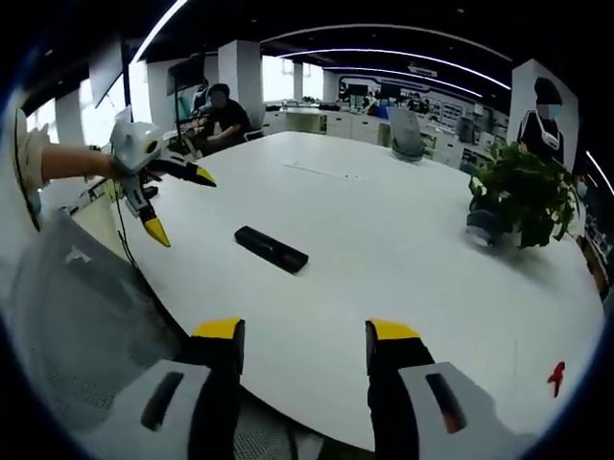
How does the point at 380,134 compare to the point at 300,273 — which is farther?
the point at 380,134

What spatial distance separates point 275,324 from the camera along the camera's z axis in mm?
251

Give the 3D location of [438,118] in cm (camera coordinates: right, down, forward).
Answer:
(347.7, -291.8, 378.4)

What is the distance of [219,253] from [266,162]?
501mm

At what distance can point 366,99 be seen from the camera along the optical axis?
4.273m

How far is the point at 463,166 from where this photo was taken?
76.77 inches

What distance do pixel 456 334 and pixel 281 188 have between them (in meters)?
0.540

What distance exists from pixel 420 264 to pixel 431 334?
14.4 centimetres

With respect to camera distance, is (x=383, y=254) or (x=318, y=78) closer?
(x=383, y=254)

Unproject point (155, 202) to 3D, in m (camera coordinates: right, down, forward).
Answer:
(-0.489, -0.092, 0.528)

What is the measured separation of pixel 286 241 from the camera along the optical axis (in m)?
0.384

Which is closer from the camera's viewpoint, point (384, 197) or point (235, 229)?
point (235, 229)

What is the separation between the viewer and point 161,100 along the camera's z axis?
2.666 metres

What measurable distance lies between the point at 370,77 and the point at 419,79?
1.508 metres

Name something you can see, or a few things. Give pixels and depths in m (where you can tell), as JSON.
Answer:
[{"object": "remote", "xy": [271, 249], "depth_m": 0.345}, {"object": "person", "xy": [225, 115], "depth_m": 1.904}, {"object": "potted green plant", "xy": [523, 192]}]

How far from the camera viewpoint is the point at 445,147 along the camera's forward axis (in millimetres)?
1977

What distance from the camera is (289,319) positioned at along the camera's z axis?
0.257 meters

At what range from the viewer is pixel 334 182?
59.6cm
